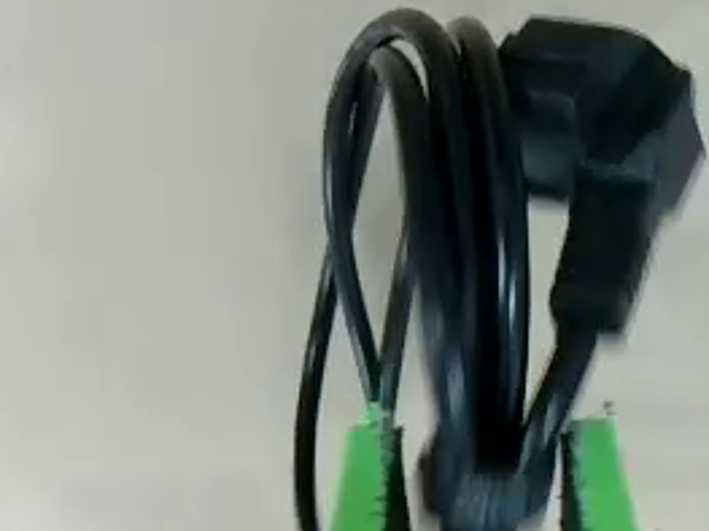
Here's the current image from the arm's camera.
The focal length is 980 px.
Q1. What is the depth value of point (467, 252)?
A1. 14.5 cm

Q2. how far between point (114, 483) and point (467, 252)
A2. 25.1 cm

Q3. Work out whether point (513, 171) or point (95, 419) is the more distant one.
A3. point (95, 419)

Q4. camera to point (141, 222) distance pls
A4. 31.2 cm

Q5. the depth at point (76, 311)?
A5. 33.1 cm

